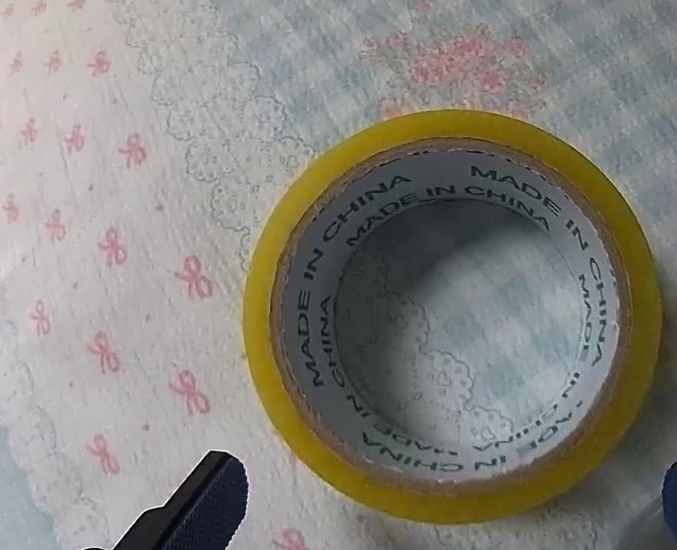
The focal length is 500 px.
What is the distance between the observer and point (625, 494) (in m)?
0.118

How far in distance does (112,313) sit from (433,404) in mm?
119

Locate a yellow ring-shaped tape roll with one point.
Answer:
(453, 316)

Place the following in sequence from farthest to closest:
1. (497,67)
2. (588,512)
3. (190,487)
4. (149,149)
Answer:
1. (149,149)
2. (497,67)
3. (588,512)
4. (190,487)

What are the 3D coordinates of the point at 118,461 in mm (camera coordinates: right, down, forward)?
(-85, 65, 161)

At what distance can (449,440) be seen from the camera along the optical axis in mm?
135

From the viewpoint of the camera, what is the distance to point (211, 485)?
0.335 feet

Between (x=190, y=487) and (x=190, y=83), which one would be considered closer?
(x=190, y=487)

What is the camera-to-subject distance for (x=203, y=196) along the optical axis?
16.6 centimetres

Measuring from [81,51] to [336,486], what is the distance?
0.222m

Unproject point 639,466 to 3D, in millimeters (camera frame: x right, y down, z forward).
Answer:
(87, 57, 118)

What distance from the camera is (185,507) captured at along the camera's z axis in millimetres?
92

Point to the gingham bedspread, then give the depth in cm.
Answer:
(618, 26), 13.6 cm

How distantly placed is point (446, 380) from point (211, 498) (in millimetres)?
74

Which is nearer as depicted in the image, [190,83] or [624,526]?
[624,526]

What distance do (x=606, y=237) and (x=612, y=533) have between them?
9.3 centimetres

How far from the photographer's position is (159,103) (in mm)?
178

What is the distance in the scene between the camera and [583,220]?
101 millimetres

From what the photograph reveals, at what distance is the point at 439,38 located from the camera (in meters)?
0.153
